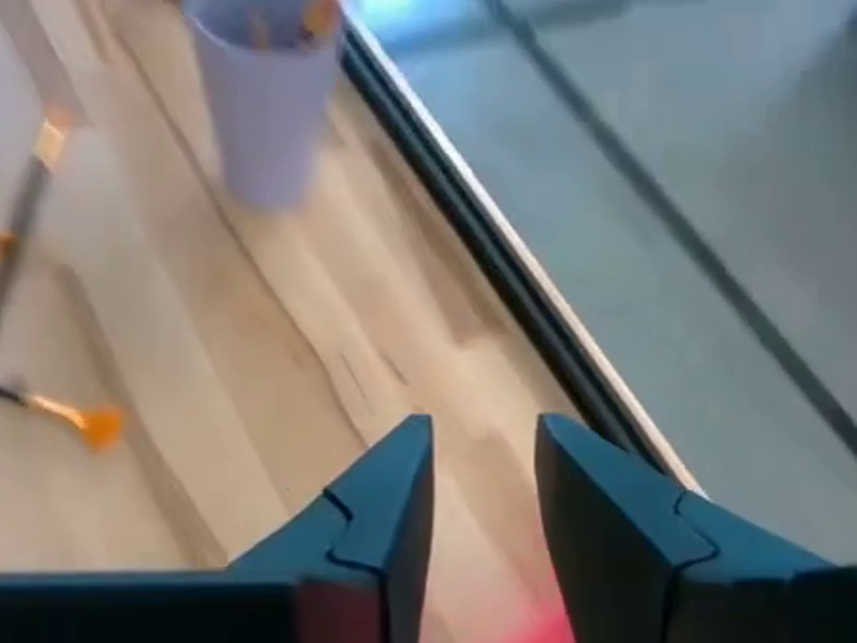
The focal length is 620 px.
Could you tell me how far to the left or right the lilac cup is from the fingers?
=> Left 94 mm.
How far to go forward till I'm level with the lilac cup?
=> Approximately 237 mm.
